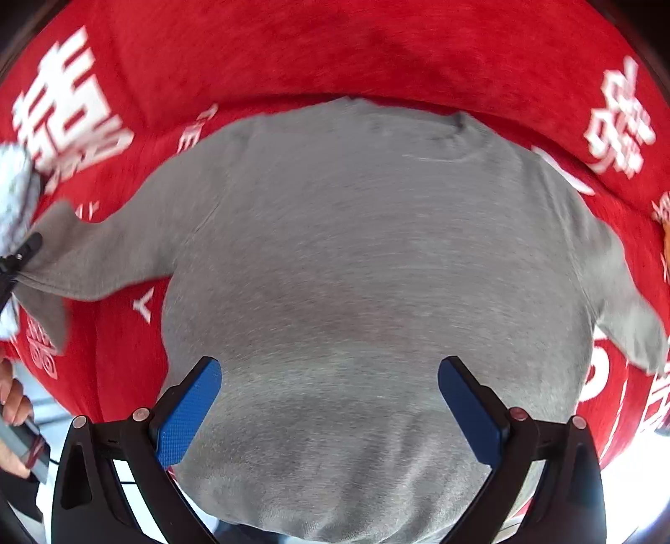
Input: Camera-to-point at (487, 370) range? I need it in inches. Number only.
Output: 6.1
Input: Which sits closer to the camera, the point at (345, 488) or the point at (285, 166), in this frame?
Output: point at (345, 488)
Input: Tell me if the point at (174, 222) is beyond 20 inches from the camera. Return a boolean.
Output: false
